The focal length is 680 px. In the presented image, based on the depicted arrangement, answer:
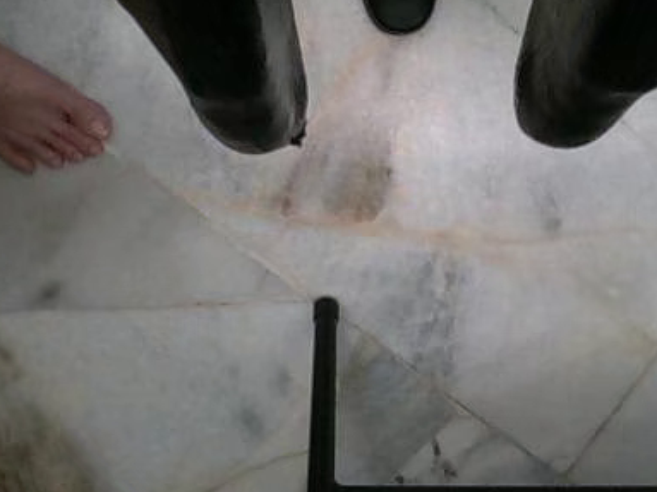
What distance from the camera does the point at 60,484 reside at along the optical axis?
69.3 cm

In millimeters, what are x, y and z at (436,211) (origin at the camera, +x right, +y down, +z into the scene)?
(100, -33, 627)

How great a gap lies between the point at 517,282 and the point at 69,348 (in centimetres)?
42.1

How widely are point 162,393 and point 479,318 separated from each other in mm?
306

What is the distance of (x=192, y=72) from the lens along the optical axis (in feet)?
0.244

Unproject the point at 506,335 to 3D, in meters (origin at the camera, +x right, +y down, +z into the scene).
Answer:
(0.170, 0.084, 0.648)

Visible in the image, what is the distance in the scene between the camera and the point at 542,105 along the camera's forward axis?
0.089 metres

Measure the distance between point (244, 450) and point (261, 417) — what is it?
38mm

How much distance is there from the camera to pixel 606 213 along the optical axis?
625 mm

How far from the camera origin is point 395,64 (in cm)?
60.3

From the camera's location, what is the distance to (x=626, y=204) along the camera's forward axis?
0.623 metres

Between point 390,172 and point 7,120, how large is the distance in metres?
0.328

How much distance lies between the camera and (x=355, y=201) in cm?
62.8

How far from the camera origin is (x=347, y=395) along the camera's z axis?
663mm

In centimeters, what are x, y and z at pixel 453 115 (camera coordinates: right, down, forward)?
(11.4, -11.9, 61.1)

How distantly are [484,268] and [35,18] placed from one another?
18.11 inches

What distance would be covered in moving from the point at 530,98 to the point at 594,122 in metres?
0.010

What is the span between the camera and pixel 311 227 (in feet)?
2.083
